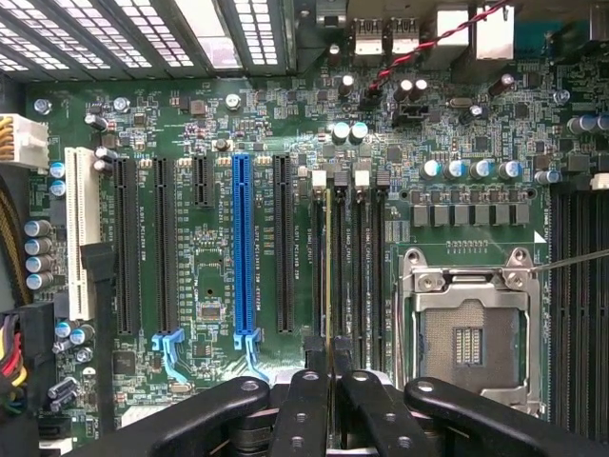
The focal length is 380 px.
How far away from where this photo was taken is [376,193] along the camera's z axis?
0.596ft

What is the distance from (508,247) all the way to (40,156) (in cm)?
24.6

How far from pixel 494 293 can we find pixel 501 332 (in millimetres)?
22

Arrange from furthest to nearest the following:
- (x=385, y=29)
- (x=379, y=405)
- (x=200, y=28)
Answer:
(x=385, y=29) > (x=200, y=28) > (x=379, y=405)

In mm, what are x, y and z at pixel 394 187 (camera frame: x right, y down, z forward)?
(47, -24, 195)

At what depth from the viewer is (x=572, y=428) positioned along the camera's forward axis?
195mm

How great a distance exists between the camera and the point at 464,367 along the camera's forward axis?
19.4 cm

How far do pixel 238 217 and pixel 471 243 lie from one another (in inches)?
4.77

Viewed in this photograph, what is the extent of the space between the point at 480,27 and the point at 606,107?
8.9 cm

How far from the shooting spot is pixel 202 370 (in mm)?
198

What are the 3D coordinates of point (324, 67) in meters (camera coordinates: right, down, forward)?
(0.011, -0.086, 0.194)

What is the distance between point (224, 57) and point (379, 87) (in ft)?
0.243

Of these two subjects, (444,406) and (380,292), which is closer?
(444,406)

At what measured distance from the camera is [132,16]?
0.138 m

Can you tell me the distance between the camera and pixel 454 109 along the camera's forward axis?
194 millimetres

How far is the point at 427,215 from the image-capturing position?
0.635ft

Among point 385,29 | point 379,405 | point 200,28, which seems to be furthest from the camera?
point 385,29

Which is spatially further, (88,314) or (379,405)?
(88,314)

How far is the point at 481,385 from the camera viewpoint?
0.194 meters

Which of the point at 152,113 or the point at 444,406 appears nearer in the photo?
the point at 444,406

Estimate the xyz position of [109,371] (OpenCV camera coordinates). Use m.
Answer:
(-0.101, 0.072, 0.193)

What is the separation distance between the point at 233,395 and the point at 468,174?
0.528 feet

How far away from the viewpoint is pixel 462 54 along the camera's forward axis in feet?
0.571
